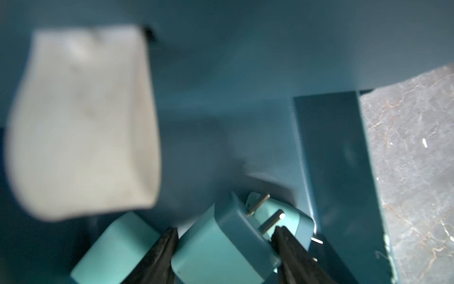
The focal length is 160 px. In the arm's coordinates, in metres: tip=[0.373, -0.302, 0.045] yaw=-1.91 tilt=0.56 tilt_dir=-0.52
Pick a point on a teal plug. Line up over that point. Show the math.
Teal plug: pixel (221, 241)
Going straight down, the gripper lands at: (225, 233)
Gap right in the image ≈ -0.004 m
Gap up in the image ≈ 0.006 m, ignoring height (the point only appears below the landing spot because of the viewpoint)
Image right, in the arm's axes = (cos(yaw), sin(yaw)) = (cos(-1.91), sin(-1.91)) = (-0.333, -0.943)
Image up, in the arm's axes = (-sin(yaw), cos(yaw)) = (0.943, -0.333)
Move = gap right · image right + gap up · image up = -0.004 · (-0.333, -0.943) + 0.006 · (0.943, -0.333) = (0.007, 0.002) m
Target = tip + move = (0.373, -0.302) + (0.007, 0.002) = (0.380, -0.300) m
Length of the move = √(0.007² + 0.002²) = 0.007 m
Already lined up (within 0.02 m)? 0.007 < 0.02, so yes
